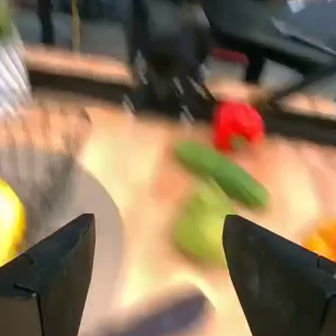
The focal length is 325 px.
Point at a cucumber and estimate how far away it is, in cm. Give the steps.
Location: (222, 174)
Edges: (179, 144), (266, 202)
Size in the image = sqrt((266 - 179)**2 + (202 - 144)**2) = 105 px
Actual size ~ 14.9 cm
Distance from the camera = focal length * actual size / size in the image = 325 * 14.9 / 105 = 46.1 cm
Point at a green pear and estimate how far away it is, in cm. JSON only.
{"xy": [198, 222], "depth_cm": 35.4}
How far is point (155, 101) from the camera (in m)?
0.580
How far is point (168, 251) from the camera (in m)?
0.389
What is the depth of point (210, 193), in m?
0.354
